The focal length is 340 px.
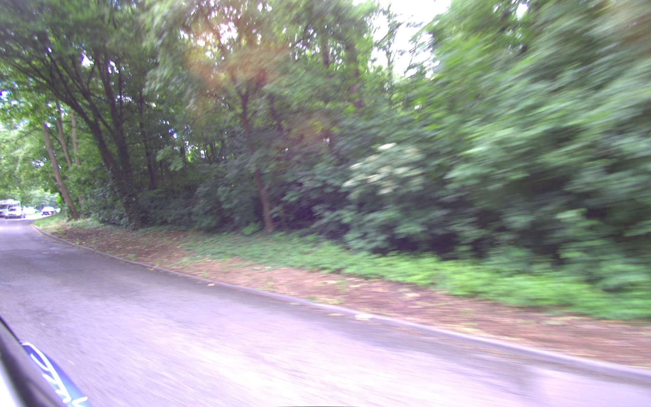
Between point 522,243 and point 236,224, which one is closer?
point 522,243

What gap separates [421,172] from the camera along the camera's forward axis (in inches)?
230

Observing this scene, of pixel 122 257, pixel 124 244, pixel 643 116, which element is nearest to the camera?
pixel 643 116

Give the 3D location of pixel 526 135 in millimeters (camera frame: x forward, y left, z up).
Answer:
(4343, -2644, 835)

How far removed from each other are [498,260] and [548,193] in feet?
4.44

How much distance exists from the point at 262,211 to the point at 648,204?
832 centimetres

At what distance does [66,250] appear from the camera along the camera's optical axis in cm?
1365

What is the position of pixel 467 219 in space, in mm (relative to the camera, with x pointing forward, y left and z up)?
(5713, -2479, -285)

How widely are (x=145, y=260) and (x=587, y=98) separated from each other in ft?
35.2

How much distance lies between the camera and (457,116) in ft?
19.6

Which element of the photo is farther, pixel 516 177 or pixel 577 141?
pixel 516 177

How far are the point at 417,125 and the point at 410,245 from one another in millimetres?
2412

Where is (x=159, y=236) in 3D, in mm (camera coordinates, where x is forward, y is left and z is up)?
(13057, 6212, -1269)

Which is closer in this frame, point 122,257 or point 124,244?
point 122,257

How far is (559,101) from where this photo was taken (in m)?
4.28

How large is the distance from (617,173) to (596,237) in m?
0.84

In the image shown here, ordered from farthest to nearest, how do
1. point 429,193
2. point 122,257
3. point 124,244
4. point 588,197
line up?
point 124,244 > point 122,257 > point 429,193 > point 588,197

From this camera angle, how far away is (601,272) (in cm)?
438

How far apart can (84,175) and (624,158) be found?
85.4 ft

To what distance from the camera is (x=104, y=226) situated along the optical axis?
60.2 feet

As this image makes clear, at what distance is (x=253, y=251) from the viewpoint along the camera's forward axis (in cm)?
818

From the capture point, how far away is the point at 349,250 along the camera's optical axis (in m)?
7.39

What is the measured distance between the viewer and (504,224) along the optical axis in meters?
5.92
